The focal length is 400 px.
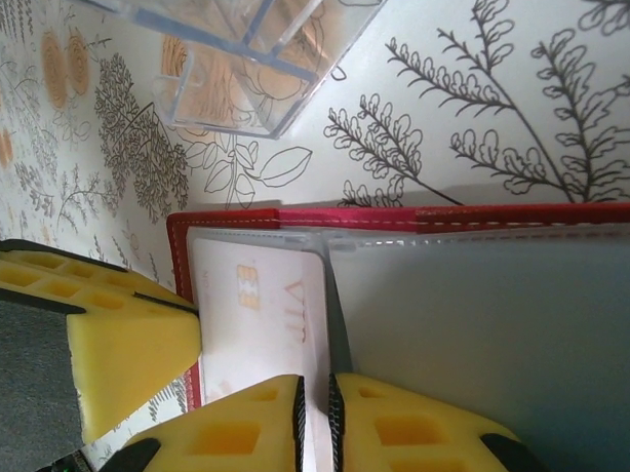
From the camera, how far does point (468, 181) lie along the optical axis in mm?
69

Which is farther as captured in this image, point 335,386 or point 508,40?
point 335,386

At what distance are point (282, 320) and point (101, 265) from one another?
0.258ft

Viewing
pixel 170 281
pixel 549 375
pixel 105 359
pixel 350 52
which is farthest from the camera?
pixel 170 281

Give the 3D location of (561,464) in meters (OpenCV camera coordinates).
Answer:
(0.038, 0.035, 0.061)

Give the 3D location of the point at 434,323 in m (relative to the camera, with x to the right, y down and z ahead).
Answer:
(0.021, 0.016, 0.071)

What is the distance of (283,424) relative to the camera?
0.220ft

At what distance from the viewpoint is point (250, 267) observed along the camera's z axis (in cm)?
10.3

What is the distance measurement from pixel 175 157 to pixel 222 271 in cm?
5.1

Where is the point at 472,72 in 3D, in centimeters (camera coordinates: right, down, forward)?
(2.6, -2.7, 6.6)

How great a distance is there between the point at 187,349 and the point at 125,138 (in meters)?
0.10

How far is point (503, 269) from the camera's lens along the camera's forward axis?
62 mm

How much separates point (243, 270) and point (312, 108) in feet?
0.15

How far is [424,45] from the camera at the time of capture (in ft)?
0.23

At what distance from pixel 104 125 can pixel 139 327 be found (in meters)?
0.11

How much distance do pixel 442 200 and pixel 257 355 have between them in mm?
64

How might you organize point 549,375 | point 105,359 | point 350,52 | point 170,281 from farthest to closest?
1. point 170,281
2. point 105,359
3. point 350,52
4. point 549,375

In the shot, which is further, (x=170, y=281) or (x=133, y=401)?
(x=170, y=281)

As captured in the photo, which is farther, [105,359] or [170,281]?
[170,281]

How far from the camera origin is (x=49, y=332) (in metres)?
0.10

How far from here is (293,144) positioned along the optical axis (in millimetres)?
98

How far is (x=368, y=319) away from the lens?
81 millimetres

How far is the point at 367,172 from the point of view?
8.4 cm
